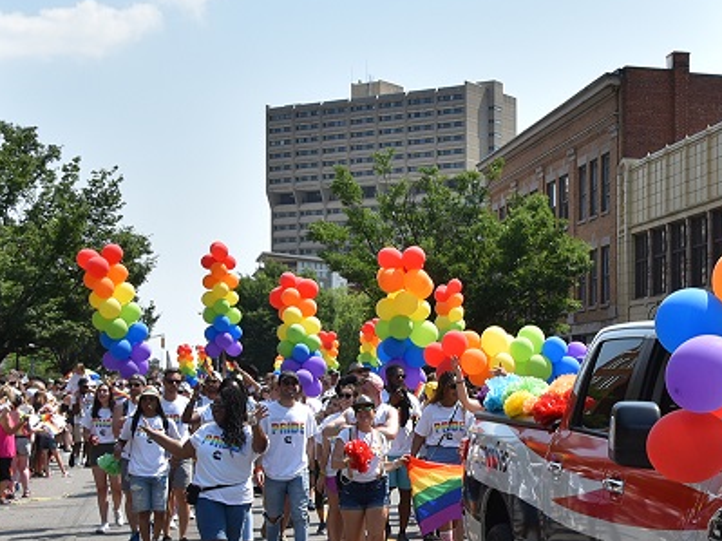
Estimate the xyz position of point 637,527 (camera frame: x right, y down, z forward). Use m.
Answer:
(1.29, 1.20, 6.35)

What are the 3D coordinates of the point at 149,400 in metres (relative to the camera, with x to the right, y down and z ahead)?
(-2.01, 1.24, 13.33)

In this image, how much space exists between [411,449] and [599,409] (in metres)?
7.01

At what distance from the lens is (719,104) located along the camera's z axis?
47.7m

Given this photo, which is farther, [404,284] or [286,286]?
[286,286]

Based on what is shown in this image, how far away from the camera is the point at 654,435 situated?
18.5ft

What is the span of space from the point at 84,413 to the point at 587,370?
21255 mm

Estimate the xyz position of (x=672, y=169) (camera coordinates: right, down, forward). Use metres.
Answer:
(9.29, -3.03, 41.04)

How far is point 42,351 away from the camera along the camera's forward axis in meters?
53.3

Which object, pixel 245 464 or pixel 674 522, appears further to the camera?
pixel 245 464

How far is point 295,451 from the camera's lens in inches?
498

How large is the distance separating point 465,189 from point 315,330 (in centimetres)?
2419

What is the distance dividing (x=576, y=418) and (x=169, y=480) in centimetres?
820

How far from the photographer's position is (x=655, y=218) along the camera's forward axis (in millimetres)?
42382

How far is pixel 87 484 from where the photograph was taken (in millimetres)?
27808

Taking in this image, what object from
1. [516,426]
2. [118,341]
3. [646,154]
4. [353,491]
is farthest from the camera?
[646,154]

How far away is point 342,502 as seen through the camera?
37.2 ft

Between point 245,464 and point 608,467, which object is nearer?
point 608,467

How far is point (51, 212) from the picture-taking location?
45.3 metres

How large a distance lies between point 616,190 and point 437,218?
7.54 m

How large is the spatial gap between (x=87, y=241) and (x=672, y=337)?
4233 cm

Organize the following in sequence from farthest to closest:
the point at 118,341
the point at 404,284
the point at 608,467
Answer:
1. the point at 118,341
2. the point at 404,284
3. the point at 608,467

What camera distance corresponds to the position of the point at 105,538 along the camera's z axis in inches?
671
